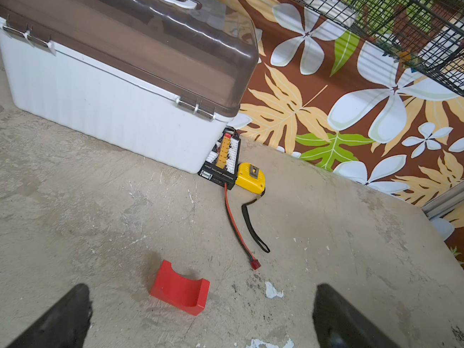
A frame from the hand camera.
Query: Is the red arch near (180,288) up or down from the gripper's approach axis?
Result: Move down.
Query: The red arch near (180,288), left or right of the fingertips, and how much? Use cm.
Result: Looks like 2.3 cm to the left.
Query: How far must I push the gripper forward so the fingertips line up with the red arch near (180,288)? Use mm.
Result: 130 mm forward.
